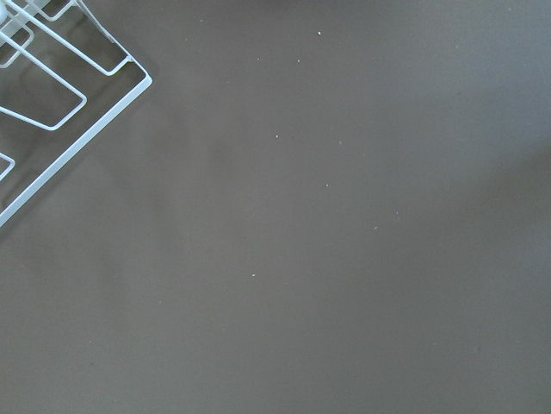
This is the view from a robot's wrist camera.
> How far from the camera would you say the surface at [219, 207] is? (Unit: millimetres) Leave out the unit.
370
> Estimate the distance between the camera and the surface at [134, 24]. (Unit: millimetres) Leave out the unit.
382
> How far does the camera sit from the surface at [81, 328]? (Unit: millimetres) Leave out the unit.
357
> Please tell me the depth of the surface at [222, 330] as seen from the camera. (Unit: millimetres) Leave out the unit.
361
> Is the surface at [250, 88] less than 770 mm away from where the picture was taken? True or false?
True.
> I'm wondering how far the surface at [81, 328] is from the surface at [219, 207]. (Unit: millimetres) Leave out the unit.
163
